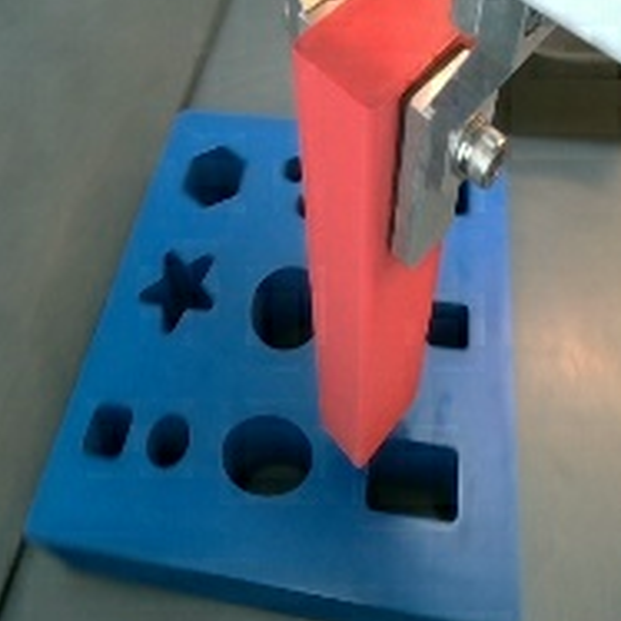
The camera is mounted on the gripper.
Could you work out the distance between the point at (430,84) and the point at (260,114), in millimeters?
Close to 347 millimeters.
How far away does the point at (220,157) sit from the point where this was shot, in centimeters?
It's about 36.2 centimeters away.
